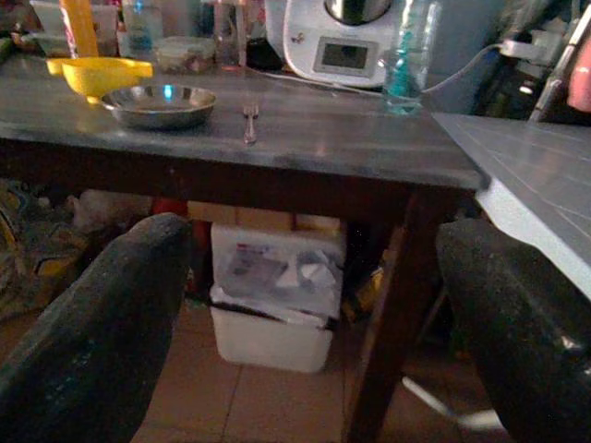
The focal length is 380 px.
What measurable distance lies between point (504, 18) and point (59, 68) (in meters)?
0.890

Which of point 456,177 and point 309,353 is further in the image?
point 309,353

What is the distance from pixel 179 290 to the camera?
0.293 ft

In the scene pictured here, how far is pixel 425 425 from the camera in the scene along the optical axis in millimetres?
914

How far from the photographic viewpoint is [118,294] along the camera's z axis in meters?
0.064

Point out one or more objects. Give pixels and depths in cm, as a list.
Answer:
- steel plate (160, 103): 55.7 cm
- white kitchen machine (343, 42): 78.7 cm
- fork (250, 116): 56.1 cm
- yellow bowl (100, 74): 53.0 cm
- white bin (274, 295): 90.7 cm
- teal bottle (407, 56): 61.4 cm

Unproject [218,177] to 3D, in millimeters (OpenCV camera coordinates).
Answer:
(-101, -51, 489)

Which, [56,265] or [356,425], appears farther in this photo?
[56,265]

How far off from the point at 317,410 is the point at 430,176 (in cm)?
73.4

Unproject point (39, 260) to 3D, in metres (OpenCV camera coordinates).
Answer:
(-0.698, 0.121, 1.018)

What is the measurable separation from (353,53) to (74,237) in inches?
35.73

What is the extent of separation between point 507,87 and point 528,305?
0.918 m

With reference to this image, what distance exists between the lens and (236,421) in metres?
0.905

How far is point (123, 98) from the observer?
53.7 centimetres

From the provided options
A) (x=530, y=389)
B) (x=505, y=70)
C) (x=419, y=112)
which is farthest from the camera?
(x=505, y=70)

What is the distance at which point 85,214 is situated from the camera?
1093 millimetres

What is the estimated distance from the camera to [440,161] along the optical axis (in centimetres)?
47.6

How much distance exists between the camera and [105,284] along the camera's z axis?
65mm
